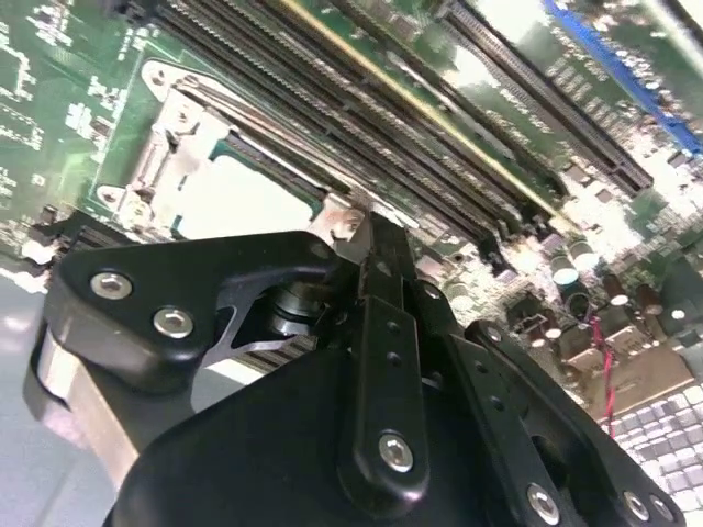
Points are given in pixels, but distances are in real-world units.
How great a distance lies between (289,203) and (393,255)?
1.84 inches

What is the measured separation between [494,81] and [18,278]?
19.8 cm

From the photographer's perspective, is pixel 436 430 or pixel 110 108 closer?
pixel 436 430

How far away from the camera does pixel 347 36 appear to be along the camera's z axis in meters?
0.126

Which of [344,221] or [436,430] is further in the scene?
[344,221]

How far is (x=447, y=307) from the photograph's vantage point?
0.122 metres

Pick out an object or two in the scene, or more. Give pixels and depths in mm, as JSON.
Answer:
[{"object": "cpu", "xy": [247, 199], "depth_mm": 158}]

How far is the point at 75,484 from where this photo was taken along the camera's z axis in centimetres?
16.2

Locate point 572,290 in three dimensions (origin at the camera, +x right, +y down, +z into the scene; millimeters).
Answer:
(92, 12, 179)

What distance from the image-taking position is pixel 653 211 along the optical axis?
6.21 inches

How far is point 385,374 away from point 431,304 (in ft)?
0.149

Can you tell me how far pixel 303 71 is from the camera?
0.132 meters

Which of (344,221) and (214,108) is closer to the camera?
(214,108)

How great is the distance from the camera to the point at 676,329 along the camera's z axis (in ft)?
0.559

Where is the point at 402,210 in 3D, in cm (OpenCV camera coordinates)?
(2.0, -1.9, 16.5)

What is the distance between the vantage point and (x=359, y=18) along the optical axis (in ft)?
0.407

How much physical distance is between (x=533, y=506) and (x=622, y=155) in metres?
0.116

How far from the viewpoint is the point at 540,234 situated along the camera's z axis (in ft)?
0.485
